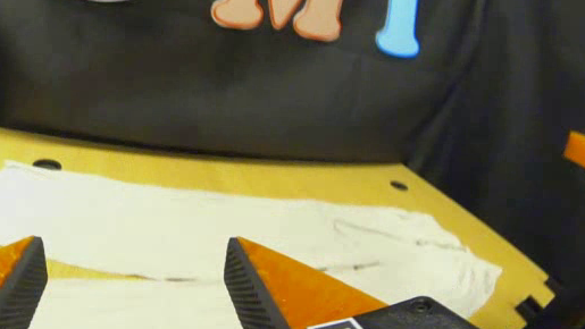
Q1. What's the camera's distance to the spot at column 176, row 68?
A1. about 55.0 cm

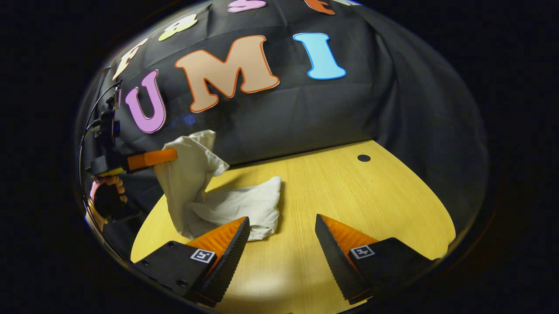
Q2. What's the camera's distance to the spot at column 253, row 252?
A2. about 24.9 cm

